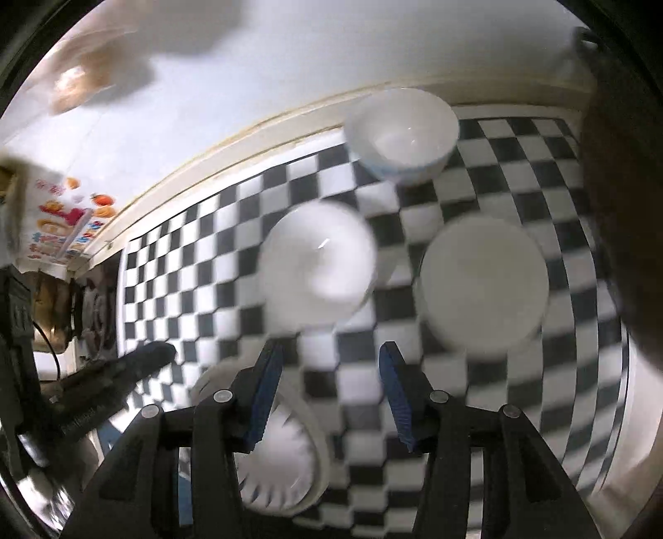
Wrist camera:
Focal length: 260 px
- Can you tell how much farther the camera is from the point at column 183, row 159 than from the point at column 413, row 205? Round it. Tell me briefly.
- Close to 8 centimeters.
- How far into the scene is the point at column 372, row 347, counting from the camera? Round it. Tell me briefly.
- Roughly 25 centimeters.
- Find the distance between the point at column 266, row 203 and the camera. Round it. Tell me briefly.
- I'd say 31 centimeters.
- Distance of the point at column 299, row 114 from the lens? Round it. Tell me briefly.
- Its depth is about 27 centimeters.
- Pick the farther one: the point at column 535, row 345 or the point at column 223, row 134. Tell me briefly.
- The point at column 223, row 134 is deeper.
